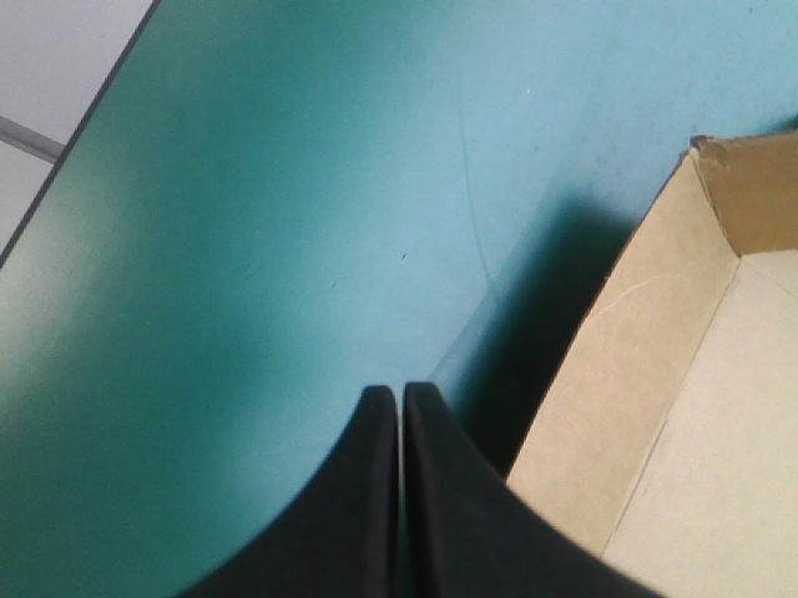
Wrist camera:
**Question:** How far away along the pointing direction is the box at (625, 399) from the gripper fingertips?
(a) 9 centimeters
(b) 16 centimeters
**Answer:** b

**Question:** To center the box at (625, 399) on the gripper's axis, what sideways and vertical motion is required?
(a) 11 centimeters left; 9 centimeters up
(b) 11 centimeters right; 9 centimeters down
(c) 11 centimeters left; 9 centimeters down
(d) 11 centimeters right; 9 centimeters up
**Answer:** b

